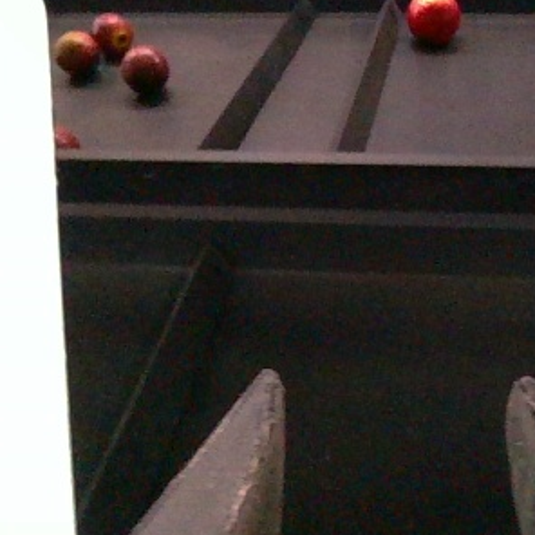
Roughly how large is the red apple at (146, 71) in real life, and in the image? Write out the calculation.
True size ≈ 7.9 cm
Endpoints: (127, 52), (163, 88)
Size in pixels = √((163 − 127)² + (88 − 52)²) = 51 px
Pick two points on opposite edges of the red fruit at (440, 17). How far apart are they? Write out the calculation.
True size ≈ 9.3 cm
Endpoints: (407, 17), (459, 17)
Size in pixels = 459 − 407 = 52 px
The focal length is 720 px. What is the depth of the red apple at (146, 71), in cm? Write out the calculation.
Distance = focal length × true size / size in pixels = 720 × 7.9 / 51 = 111.5 cm
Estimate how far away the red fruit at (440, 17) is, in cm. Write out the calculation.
Distance = focal length × true size / size in pixels = 720 × 9.3 / 52 = 128.8 cm
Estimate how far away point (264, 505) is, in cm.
8.4
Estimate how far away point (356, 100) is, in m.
1.066
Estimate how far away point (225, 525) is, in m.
0.069
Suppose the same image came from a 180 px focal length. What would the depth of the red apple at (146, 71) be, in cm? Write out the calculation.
Distance = focal length × true size / size in pixels = 180 × 7.9 / 51 = 27.9 cm
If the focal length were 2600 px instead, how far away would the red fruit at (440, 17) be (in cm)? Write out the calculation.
Distance = focal length × true size / size in pixels = 2600 × 9.3 / 52 = 465.0 cm
